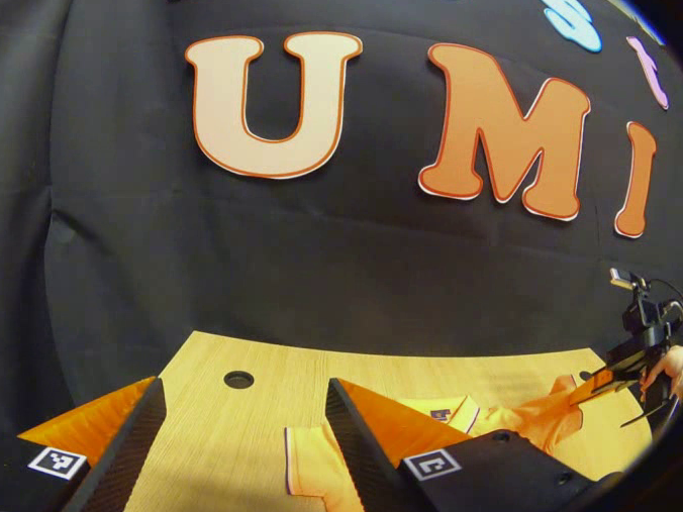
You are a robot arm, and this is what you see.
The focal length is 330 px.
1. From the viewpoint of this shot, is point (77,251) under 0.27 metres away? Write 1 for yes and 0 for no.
0
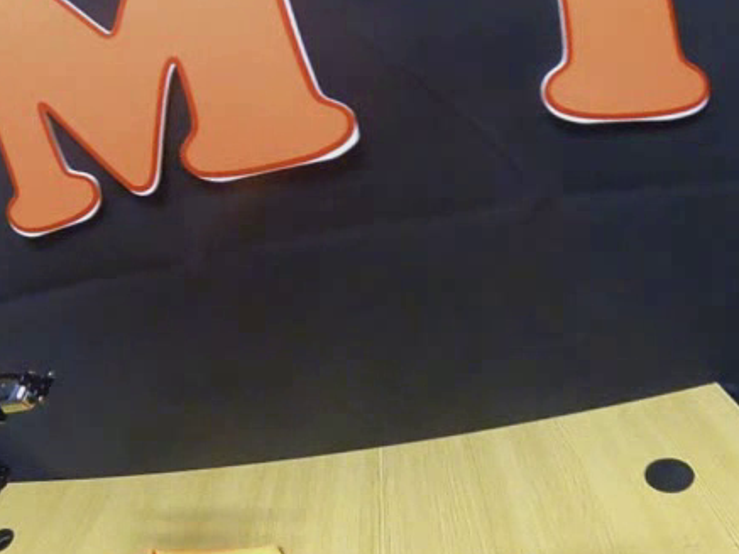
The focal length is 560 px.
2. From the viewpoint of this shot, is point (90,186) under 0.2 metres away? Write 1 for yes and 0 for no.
0
